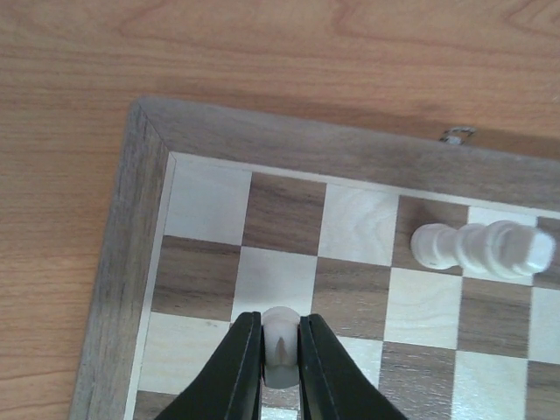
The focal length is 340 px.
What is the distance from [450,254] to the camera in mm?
118

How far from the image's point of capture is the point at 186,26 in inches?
6.57

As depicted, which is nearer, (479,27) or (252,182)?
(252,182)

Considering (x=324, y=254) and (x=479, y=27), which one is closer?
(x=324, y=254)

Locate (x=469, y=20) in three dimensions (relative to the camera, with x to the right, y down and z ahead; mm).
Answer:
(100, -99, 177)

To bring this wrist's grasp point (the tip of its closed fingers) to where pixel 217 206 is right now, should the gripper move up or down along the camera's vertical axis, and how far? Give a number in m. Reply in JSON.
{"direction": "up", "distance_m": 0.037}

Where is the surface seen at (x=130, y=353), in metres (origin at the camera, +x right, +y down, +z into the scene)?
(-0.055, 0.054, 0.129)

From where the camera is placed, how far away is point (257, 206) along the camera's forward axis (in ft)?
0.448

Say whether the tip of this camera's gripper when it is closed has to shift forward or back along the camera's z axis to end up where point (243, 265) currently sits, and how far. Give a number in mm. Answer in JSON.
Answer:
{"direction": "forward", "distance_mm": 39}

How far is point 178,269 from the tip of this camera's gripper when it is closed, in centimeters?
5.6

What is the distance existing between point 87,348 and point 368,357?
4.26 inches

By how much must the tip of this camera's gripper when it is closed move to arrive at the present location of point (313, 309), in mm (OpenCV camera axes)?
(13, 4, 40)

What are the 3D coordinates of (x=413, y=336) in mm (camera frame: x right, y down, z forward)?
(55, 50, 136)

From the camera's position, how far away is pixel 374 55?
17.2 cm

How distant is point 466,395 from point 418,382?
21 millimetres

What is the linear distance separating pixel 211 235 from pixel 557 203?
14.7 centimetres

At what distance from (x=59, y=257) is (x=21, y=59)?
3.78 inches

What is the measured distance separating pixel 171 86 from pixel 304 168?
0.079 meters

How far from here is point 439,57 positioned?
0.571 ft

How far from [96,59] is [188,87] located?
4.6 centimetres

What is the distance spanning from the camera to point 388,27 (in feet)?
0.569

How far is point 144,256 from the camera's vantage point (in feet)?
0.433

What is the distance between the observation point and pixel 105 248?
131 millimetres

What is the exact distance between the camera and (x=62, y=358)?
150mm

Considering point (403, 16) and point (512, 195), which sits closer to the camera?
point (512, 195)
